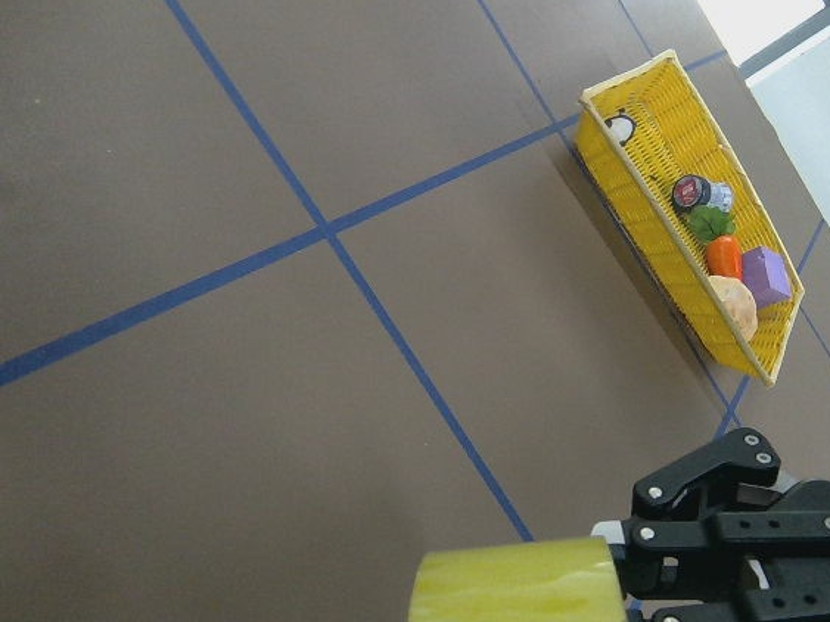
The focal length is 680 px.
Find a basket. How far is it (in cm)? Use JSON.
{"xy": [675, 140], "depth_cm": 93.9}
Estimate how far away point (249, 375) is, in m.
0.419
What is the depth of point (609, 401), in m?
0.665
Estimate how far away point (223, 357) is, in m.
0.411
